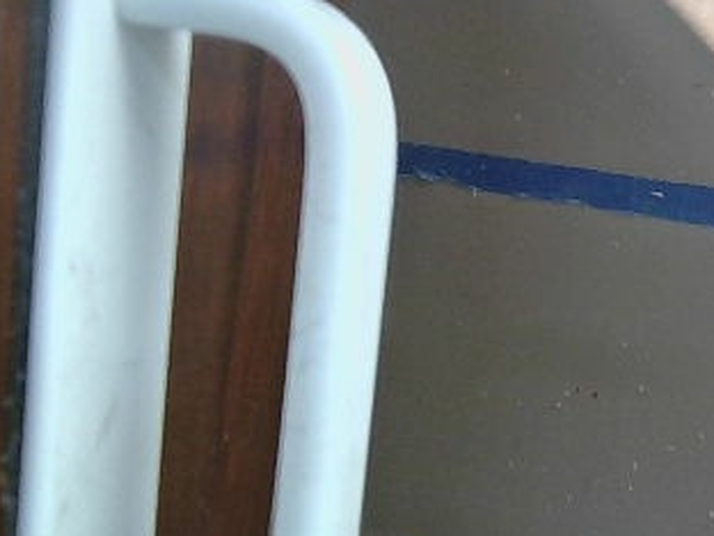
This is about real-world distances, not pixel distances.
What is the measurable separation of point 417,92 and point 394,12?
0.02 meters

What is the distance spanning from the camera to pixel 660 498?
10.41 inches

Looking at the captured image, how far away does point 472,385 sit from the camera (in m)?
0.28

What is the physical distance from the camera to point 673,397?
261 millimetres

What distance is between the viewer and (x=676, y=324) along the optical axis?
10.18 inches

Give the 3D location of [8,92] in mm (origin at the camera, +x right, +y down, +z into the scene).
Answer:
(-36, -19, 118)

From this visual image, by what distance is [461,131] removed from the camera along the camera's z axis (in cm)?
27.5

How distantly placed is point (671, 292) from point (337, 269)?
161mm

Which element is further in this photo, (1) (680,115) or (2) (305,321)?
(1) (680,115)

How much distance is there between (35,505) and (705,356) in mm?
179

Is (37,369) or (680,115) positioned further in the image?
(680,115)

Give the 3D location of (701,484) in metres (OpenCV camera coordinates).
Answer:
(0.086, 0.055, 0.260)

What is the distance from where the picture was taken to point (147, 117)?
0.13 m

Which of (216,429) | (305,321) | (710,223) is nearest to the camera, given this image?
(305,321)

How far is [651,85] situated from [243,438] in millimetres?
130

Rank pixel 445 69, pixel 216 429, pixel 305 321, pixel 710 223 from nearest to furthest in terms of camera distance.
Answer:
1. pixel 305 321
2. pixel 216 429
3. pixel 710 223
4. pixel 445 69

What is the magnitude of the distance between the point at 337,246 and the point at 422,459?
0.18 m

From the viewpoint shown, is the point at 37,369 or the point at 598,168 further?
the point at 598,168

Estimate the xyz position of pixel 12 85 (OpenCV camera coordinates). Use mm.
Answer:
(-36, -19, 118)

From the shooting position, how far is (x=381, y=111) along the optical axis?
0.12 m

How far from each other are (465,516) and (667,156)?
0.358ft

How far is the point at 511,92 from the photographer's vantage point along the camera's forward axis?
0.27 metres

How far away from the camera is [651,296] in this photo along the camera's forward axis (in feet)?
0.85
